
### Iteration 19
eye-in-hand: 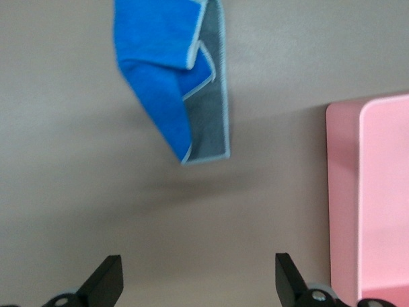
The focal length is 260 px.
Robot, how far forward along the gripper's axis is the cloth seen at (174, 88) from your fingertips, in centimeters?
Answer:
~15.2 cm

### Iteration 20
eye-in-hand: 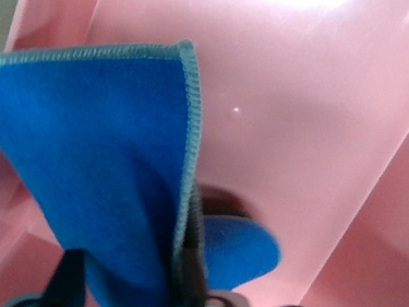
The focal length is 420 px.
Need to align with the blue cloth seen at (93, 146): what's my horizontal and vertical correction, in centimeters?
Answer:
left by 1.3 cm / up by 5.0 cm
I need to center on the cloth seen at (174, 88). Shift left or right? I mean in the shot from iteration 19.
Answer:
left
